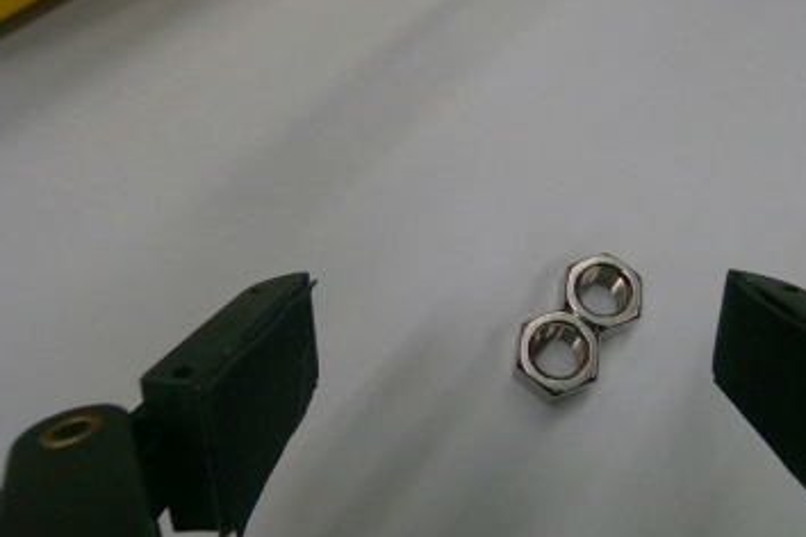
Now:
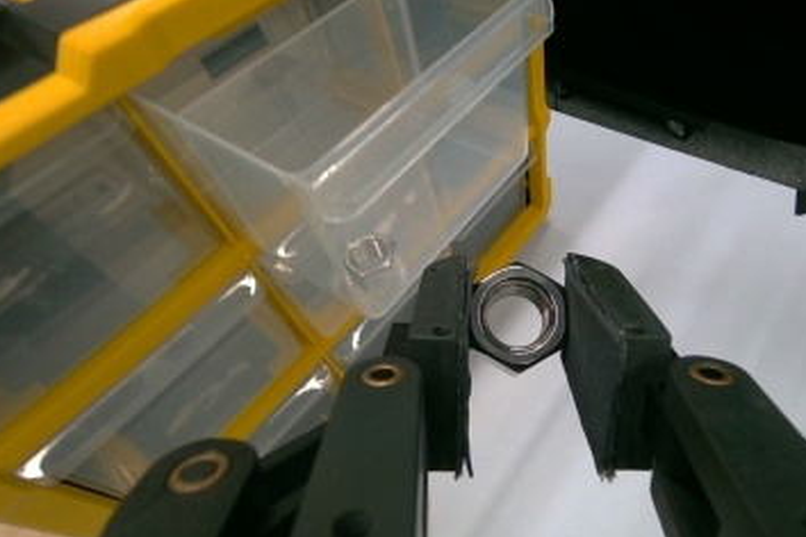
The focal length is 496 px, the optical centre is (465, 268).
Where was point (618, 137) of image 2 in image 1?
out of view
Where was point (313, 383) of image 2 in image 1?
out of view
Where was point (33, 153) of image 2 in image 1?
out of view
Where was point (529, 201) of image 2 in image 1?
out of view
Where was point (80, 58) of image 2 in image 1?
out of view
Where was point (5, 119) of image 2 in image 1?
out of view
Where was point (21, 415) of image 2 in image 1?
out of view
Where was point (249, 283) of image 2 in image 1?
out of view
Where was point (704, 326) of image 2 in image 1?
out of view
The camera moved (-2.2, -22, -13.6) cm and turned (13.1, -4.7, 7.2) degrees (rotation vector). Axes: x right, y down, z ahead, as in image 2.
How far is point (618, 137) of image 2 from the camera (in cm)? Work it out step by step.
Same point in image 1: out of view, so can't triangulate
Depth by eye ~ 54.6 cm
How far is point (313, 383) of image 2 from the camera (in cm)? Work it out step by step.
Same point in image 1: out of view, so can't triangulate
Depth by eye ~ 31.1 cm
